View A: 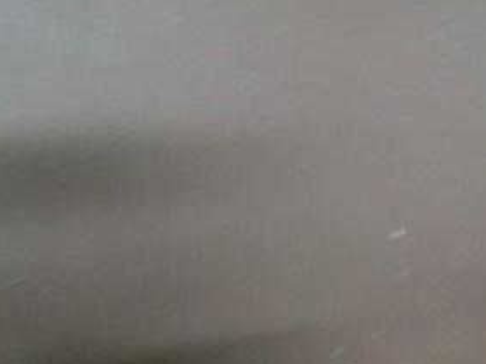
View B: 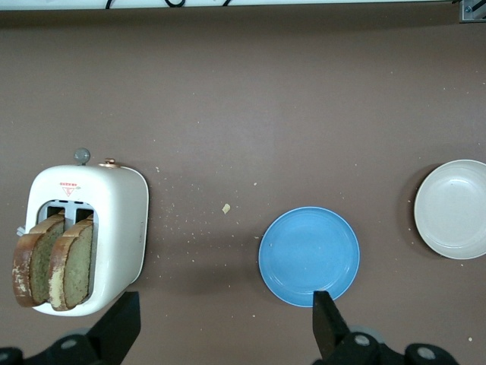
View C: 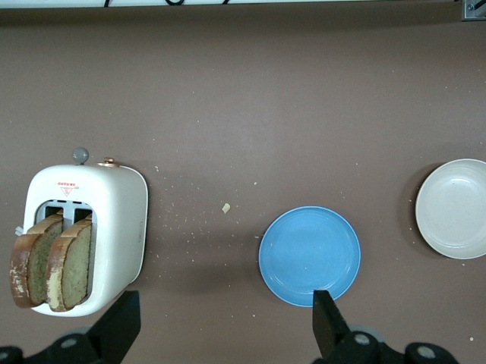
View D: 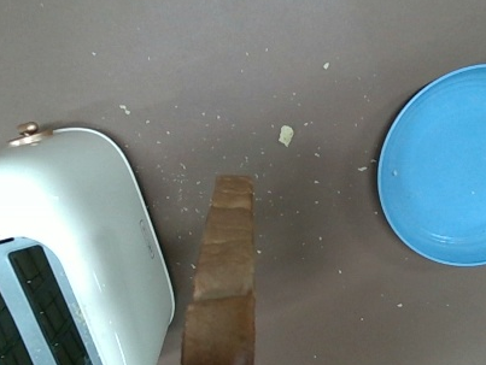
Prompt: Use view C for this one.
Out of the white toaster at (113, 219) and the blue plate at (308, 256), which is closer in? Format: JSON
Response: {"estimate": "white toaster"}

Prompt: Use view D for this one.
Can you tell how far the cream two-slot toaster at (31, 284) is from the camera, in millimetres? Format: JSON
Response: {"estimate_mm": 344}

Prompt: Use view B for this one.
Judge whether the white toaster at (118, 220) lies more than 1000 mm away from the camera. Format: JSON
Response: {"estimate": false}

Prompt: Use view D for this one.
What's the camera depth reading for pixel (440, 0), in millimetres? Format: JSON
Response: {"estimate_mm": 429}

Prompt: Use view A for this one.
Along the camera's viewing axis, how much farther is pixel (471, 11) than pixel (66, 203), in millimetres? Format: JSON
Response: {"estimate_mm": 45}

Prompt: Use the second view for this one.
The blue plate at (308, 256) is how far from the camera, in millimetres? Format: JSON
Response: {"estimate_mm": 589}

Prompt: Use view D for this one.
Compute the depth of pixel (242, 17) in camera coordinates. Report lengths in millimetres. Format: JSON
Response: {"estimate_mm": 431}

